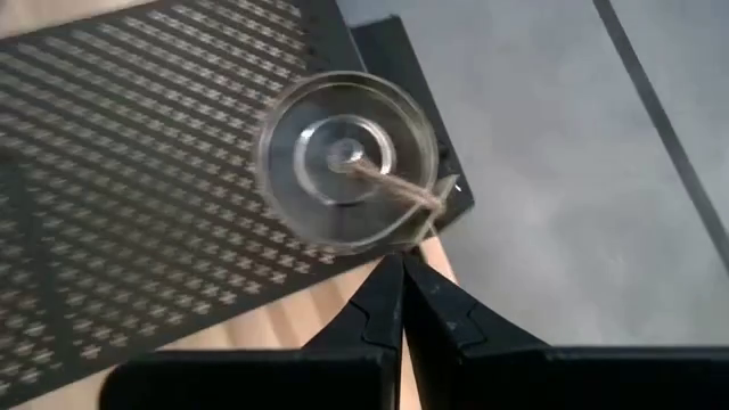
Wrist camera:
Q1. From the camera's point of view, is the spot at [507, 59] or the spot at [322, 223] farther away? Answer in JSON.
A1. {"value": "spot at [507, 59]"}

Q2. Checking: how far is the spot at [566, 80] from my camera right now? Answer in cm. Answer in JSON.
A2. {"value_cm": 129.5}

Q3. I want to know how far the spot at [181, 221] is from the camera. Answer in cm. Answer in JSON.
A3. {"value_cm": 22.1}

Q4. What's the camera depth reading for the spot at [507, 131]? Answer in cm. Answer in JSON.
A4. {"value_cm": 123.5}

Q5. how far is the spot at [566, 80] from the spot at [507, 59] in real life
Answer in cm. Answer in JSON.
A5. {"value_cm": 22.6}

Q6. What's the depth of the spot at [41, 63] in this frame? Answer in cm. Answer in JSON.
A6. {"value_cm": 22.7}

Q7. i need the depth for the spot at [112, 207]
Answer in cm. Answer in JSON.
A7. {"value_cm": 21.9}

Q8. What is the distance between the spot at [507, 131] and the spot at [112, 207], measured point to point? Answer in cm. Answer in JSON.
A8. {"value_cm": 121.3}

